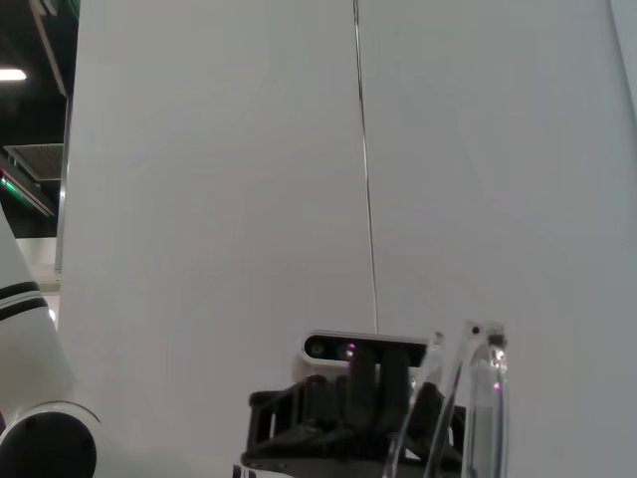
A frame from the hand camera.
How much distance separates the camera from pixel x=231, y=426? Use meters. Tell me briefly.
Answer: Pixel x=231, y=426 has a depth from the camera of 0.723 meters.
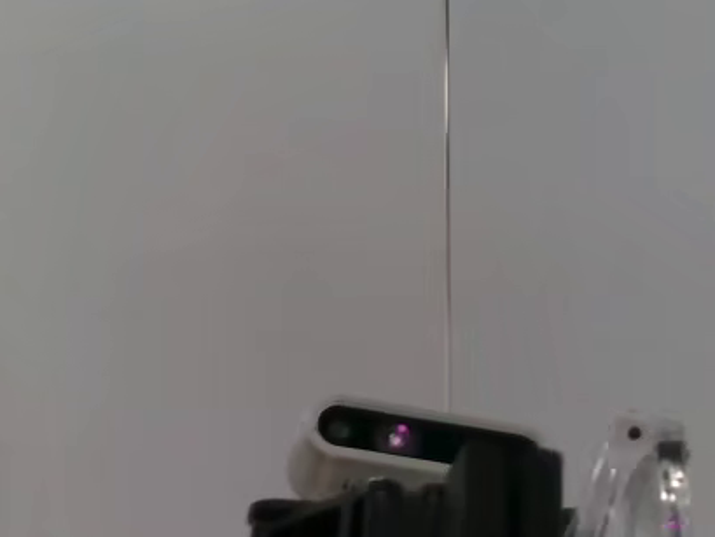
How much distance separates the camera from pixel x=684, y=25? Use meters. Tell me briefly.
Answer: Pixel x=684, y=25 has a depth from the camera of 0.815 meters.
